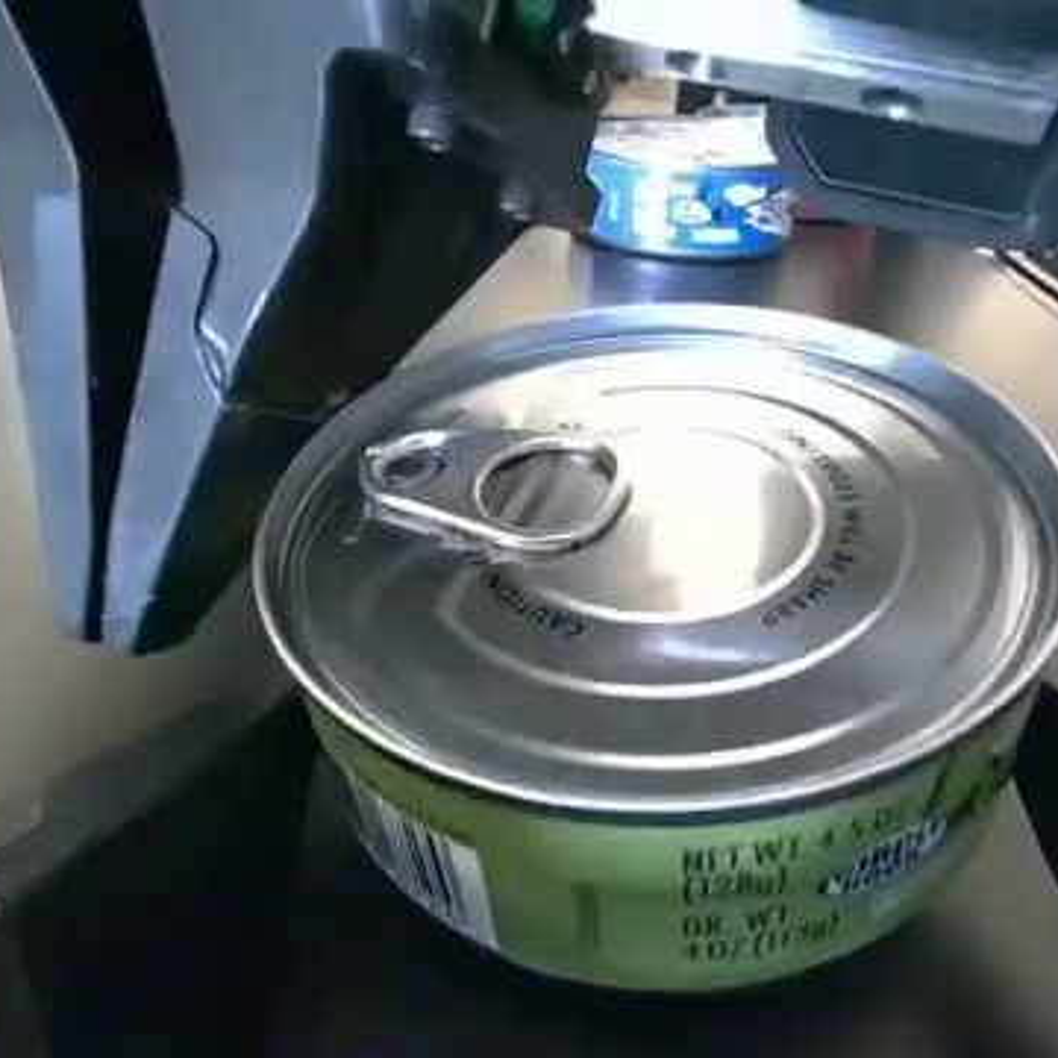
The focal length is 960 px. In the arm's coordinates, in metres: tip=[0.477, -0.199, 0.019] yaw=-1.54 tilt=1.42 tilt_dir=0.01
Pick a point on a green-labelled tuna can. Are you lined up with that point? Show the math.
Green-labelled tuna can: at (659, 589)
Going straight down, the gripper lands at: (666, 704)
Offset right in the image ≈ -0.003 m
Offset up in the image ≈ -0.007 m, after correcting for the viewing angle (in raw pixels, the point is above the landing spot)
Image right, in the arm's axes = (cos(yaw), sin(yaw)) = (cos(-1.54), sin(-1.54)) = (0.031, -1.000)
Image up, in the arm's axes = (-sin(yaw), cos(yaw)) = (1.000, 0.031)
Move = offset right × image right + offset up × image up = -0.003 × (0.031, -1.000) + (-0.007) × (1.000, 0.031) = (-0.007, 0.003) m
Goal = tip + move = (0.477, -0.199) + (-0.007, 0.003) = (0.470, -0.196) m
Length of the move = √((-0.007)² + 0.003²) = 0.008 m
Lined up (within 0.02 m)? 0.008 < 0.02, so yes
